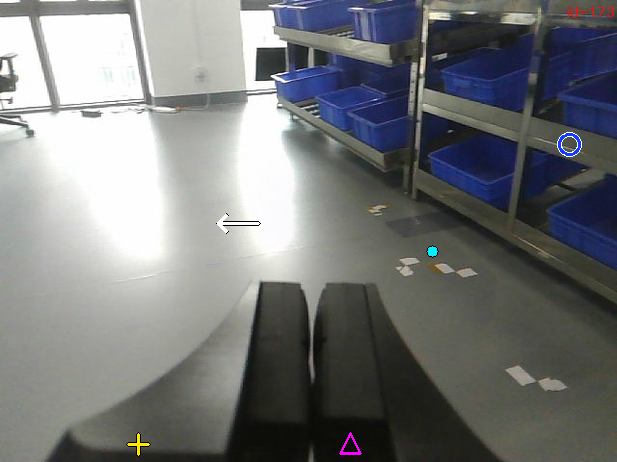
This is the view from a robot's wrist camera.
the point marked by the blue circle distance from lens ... 1.64 m.
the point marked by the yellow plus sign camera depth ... 0.06 m.
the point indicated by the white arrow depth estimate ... 2.27 m.
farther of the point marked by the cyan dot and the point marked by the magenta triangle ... The point marked by the cyan dot.
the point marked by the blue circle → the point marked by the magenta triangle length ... 1.85 m.
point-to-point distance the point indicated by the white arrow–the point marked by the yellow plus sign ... 2.23 m.
